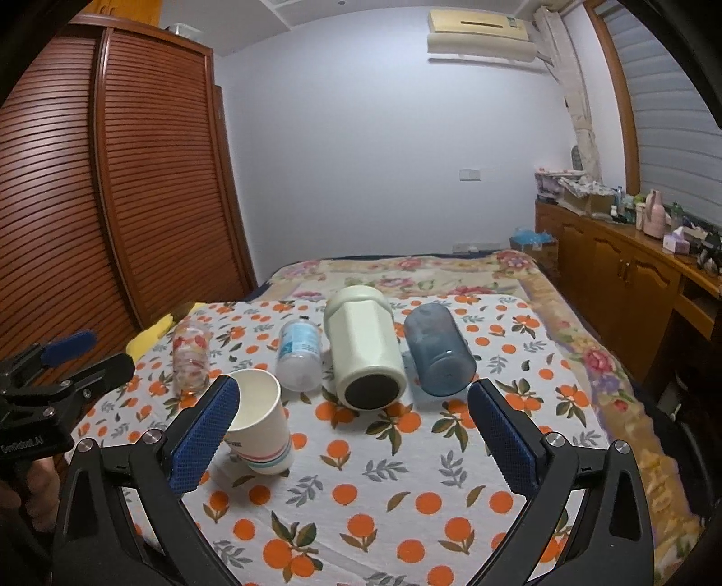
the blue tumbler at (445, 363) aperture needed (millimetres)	58
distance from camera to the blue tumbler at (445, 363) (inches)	10.0
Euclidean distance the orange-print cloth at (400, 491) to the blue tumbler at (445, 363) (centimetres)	12.8
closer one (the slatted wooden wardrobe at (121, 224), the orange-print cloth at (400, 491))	orange-print cloth
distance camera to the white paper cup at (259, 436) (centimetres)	18.1
